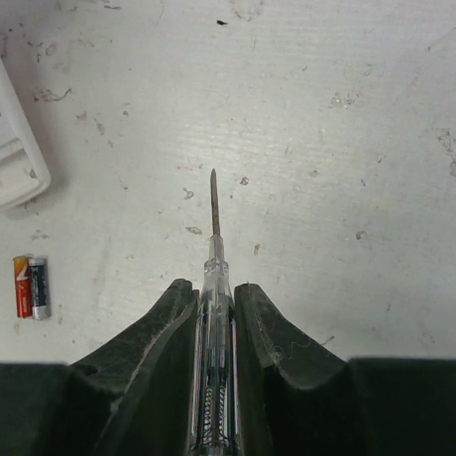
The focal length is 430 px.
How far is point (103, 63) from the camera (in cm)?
29.4
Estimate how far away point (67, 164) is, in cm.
30.1
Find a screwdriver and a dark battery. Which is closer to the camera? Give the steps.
Screwdriver: pixel (213, 451), depth ~ 9.6 cm
Dark battery: pixel (36, 262), depth ~ 30.1 cm
Comparison: 9.6 < 30.1
Closer to the camera: screwdriver
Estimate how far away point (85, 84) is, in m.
0.30
